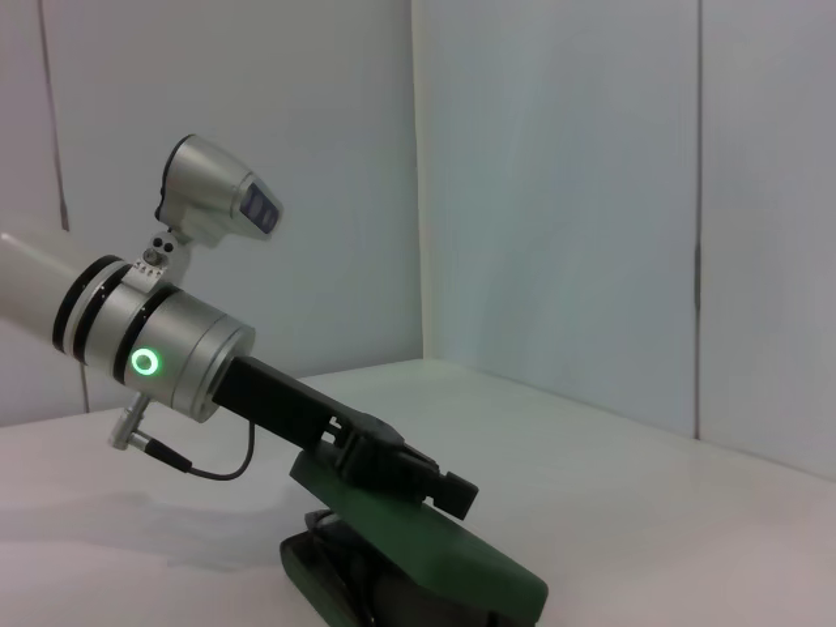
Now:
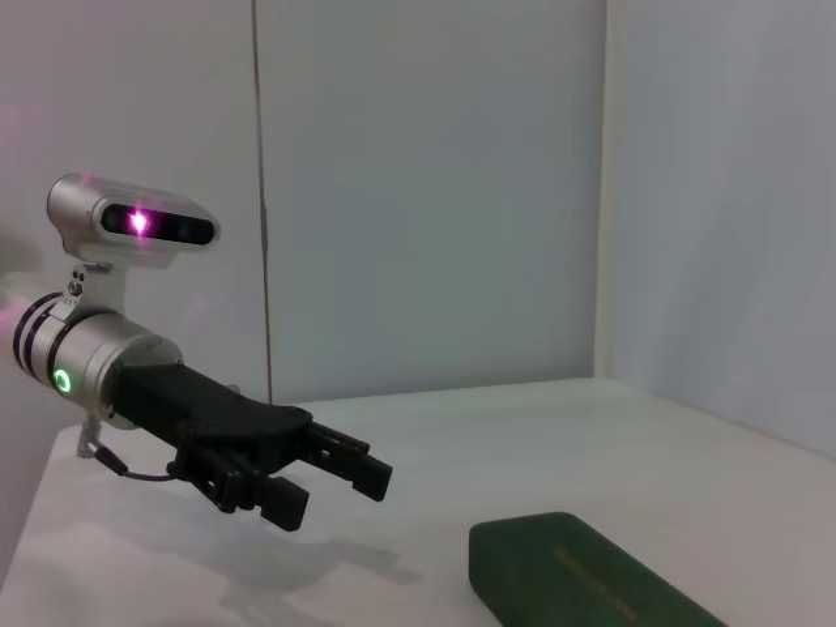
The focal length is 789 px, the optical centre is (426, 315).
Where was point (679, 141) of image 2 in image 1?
[484, 128]
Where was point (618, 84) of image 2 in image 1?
[426, 73]
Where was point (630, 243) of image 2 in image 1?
[449, 227]
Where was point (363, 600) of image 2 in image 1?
[181, 602]
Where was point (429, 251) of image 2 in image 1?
[250, 245]
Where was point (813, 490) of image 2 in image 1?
[614, 445]
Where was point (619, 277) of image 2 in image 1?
[442, 260]
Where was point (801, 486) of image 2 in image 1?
[604, 442]
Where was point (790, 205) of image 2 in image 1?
[582, 185]
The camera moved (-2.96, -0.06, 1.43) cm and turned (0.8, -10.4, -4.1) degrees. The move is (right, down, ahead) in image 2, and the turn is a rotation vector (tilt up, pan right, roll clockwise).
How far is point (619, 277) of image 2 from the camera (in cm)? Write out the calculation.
Match in image 1: (442, 260)
Lens distortion: small
Corrected for the turn = (442, 260) rotated by (-0.8, 10.4, 4.1) degrees = (591, 277)
Disparity in x = 591 - 619 = -28 px
Pixels from centre = 591 - 426 = 165 px
Depth = (focal length * move right - pixels from centre * move ahead) / disparity = (789 * (-2.96) - 165 * 1.43) / (-28) = (-2335.44 - 235.95) / (-28) = -2571.39 / (-28) = 91.8 cm
